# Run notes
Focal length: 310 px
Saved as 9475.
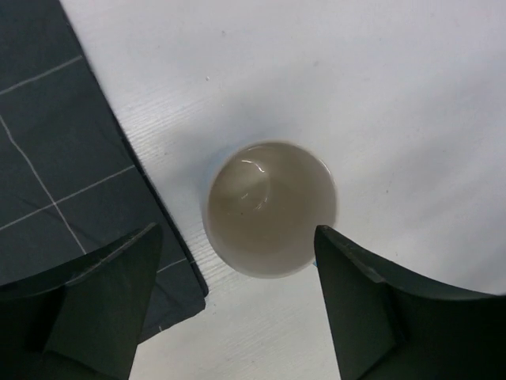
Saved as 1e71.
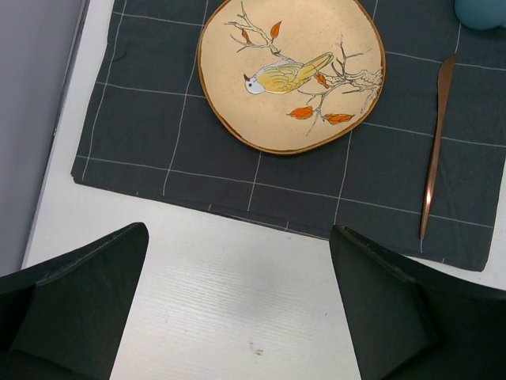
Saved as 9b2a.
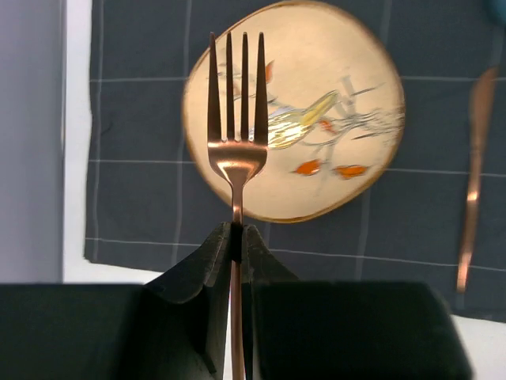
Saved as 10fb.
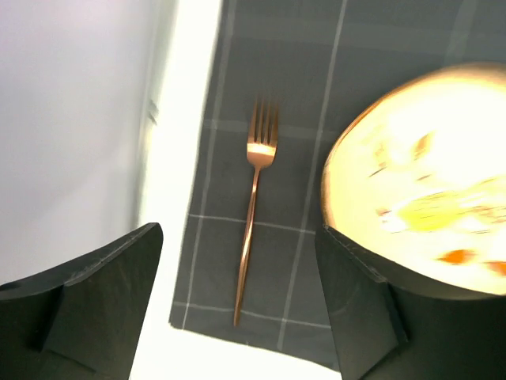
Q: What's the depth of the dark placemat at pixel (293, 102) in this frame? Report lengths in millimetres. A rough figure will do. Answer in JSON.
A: {"value_mm": 296}
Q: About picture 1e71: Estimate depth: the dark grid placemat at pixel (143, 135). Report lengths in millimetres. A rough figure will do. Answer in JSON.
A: {"value_mm": 354}
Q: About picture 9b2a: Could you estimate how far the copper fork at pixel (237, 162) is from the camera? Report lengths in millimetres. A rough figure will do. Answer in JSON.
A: {"value_mm": 138}
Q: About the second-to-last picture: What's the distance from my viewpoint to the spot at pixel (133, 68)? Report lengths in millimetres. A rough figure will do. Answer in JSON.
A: {"value_mm": 329}
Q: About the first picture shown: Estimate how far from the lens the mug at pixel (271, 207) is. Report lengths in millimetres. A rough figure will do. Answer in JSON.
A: {"value_mm": 260}
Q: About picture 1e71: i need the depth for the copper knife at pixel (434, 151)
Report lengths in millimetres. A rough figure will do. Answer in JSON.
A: {"value_mm": 339}
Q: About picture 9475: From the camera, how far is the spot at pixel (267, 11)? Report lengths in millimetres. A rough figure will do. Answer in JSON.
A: {"value_mm": 254}
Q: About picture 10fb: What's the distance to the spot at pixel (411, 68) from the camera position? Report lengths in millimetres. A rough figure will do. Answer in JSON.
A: {"value_mm": 280}
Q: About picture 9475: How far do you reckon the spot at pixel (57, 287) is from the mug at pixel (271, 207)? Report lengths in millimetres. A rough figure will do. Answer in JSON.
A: {"value_mm": 198}
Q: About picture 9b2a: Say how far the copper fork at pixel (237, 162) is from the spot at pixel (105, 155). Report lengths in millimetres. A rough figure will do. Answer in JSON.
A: {"value_mm": 257}
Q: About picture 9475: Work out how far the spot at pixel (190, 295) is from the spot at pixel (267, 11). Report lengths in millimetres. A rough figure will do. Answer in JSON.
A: {"value_mm": 249}
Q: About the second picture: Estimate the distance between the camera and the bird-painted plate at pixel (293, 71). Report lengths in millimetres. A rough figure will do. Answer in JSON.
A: {"value_mm": 345}
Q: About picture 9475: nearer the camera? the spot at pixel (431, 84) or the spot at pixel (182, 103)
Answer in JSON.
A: {"value": "spot at pixel (182, 103)"}
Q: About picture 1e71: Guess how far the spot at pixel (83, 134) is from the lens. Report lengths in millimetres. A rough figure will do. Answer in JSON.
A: {"value_mm": 357}
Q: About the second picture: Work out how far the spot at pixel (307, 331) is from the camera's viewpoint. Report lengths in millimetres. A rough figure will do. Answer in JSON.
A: {"value_mm": 339}
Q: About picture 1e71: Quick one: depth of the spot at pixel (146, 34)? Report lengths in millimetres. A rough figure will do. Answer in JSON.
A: {"value_mm": 363}
